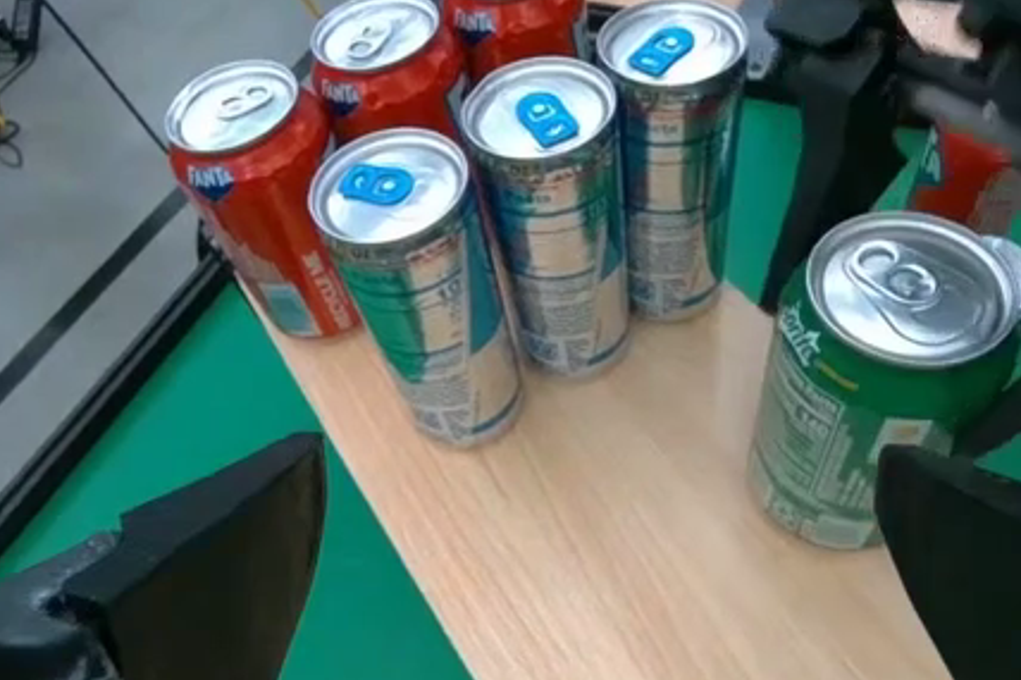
**Question:** Would sliding the green can at pixel (893,354) a little leftward in the image bring it nearer to the red can at pixel (246,122)?
A. yes
B. no
**Answer:** A

**Question:** Would it be correct to say the red can at pixel (246,122) sits farther from the lens than the green can at pixel (893,354)?
A. no
B. yes
**Answer:** B

**Question:** Suppose a calibration error shifted a marker from the silver-topped can at pixel (671,44) to the green can at pixel (893,354). In which direction is the shift, left or right?
A. left
B. right
**Answer:** B

**Question:** At a constant speed, which of the red can at pixel (246,122) or the green can at pixel (893,354) would the camera reach later if heading straight for it?
A. the red can
B. the green can
**Answer:** A

